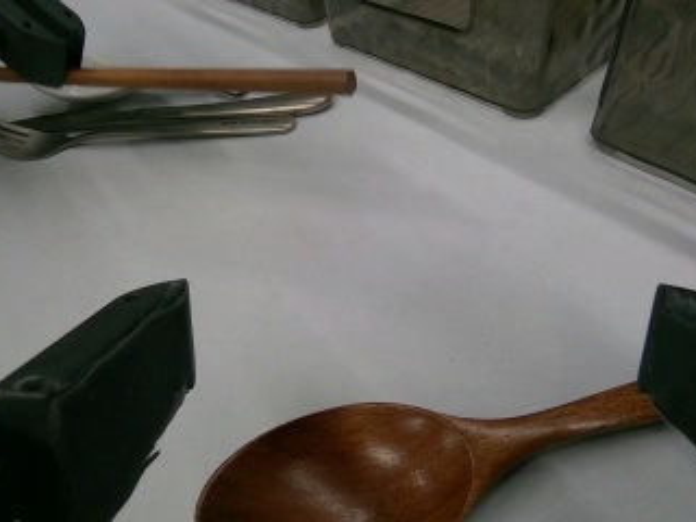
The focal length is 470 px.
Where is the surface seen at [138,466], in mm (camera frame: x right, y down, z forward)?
(-29, 29, 66)

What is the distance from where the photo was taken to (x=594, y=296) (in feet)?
0.475

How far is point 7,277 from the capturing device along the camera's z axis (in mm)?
201

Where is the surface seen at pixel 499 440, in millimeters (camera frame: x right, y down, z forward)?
(36, 43, 112)

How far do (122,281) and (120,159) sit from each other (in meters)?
0.088

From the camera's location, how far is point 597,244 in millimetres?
158

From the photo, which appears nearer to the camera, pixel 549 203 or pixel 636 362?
pixel 636 362

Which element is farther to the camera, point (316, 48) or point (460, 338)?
point (316, 48)

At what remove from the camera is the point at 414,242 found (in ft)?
0.568

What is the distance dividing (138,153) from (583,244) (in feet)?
0.700

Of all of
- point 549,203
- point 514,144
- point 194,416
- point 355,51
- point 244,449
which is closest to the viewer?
point 244,449

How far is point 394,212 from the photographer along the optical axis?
0.607 feet

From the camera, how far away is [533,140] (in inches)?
7.83

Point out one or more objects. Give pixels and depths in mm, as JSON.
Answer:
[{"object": "wooden spoon", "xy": [386, 462], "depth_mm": 114}, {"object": "fork", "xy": [38, 135], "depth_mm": 269}]

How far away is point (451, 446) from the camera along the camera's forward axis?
0.368ft

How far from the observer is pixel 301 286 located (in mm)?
169

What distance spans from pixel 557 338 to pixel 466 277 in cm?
3.5
